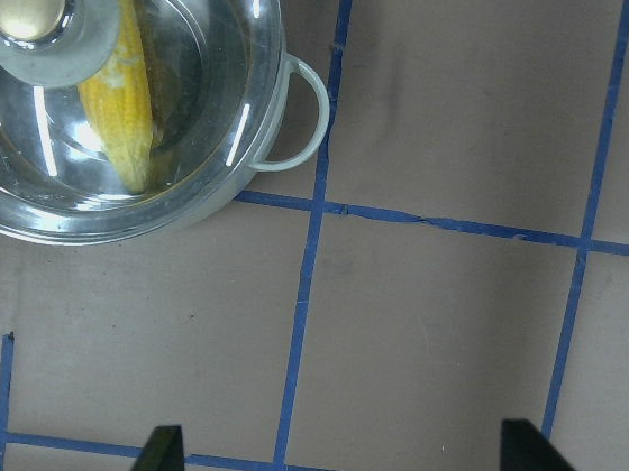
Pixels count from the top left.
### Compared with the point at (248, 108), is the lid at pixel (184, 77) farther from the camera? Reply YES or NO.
YES

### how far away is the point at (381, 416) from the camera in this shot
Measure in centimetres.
46.4 cm

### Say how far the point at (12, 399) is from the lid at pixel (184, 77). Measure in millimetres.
313 mm

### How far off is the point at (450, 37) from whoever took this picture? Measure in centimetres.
43.9 cm

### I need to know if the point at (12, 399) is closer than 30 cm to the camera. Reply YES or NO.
NO

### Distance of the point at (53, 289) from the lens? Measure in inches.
17.2 in

